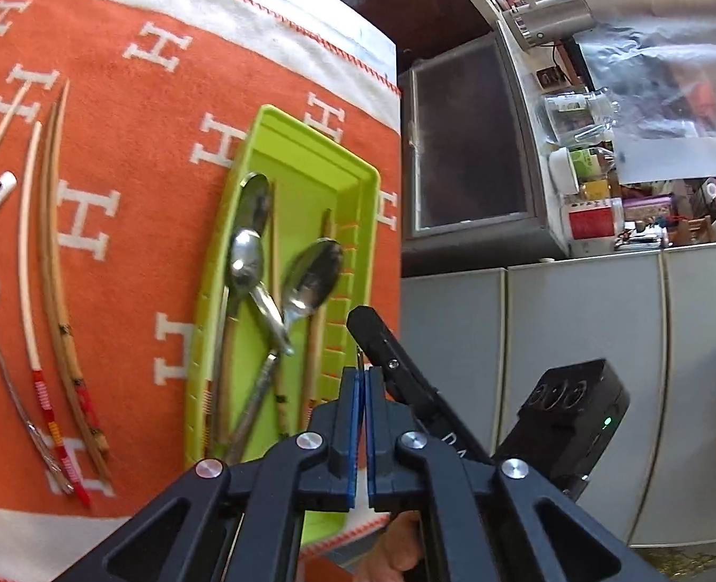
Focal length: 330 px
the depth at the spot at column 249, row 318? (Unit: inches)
8.7 in
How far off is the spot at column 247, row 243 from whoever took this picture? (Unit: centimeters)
20.7 cm
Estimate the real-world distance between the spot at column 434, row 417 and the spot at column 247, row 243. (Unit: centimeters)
15.6 cm
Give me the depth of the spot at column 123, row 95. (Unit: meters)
0.150 m
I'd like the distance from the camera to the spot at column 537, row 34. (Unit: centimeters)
67.8 cm
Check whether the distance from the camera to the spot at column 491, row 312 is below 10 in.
no
